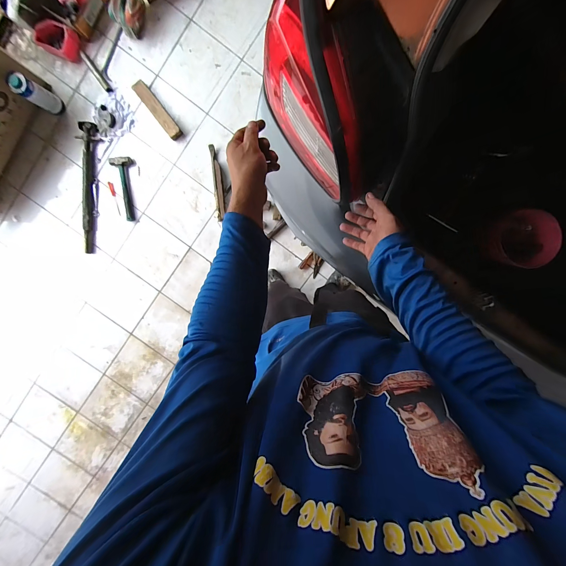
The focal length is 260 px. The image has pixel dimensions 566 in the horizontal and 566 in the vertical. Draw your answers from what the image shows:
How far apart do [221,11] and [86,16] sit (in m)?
0.708

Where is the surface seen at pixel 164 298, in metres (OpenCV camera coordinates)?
(-0.693, 0.088, 1.542)

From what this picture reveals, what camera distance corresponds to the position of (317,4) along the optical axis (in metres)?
0.361

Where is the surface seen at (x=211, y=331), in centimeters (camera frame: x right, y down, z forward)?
(-9.4, 6.4, 34.6)

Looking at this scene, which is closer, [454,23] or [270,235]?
[454,23]

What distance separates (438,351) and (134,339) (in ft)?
5.536

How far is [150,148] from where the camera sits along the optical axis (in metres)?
1.461

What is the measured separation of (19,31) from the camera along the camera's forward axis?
1461mm

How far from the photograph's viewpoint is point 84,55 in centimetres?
143.1

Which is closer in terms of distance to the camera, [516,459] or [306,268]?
[516,459]

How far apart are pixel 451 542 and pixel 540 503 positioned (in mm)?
79

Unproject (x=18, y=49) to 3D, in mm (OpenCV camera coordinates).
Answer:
(-1489, -1314, 1479)

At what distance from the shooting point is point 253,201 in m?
0.408

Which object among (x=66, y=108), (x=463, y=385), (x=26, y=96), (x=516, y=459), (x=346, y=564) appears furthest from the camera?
(x=66, y=108)

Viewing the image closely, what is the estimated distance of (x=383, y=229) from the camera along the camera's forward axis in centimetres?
43.0

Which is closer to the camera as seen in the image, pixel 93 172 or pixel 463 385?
pixel 463 385

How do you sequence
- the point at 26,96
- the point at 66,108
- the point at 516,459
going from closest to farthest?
1. the point at 516,459
2. the point at 26,96
3. the point at 66,108

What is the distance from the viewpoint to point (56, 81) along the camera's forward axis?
1.491m

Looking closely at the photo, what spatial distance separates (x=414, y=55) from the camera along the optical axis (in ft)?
1.281

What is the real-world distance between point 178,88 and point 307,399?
174.9 centimetres

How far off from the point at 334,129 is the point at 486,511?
0.473 m

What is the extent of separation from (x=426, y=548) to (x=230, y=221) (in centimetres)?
38.4

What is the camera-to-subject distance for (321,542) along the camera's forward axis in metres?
0.173
